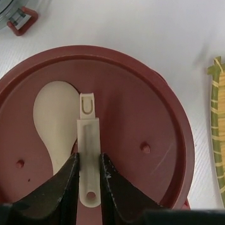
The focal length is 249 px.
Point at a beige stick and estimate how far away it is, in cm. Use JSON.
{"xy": [87, 129], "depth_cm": 14.4}
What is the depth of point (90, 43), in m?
0.31
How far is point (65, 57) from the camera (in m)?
0.15
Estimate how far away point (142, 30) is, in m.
0.30
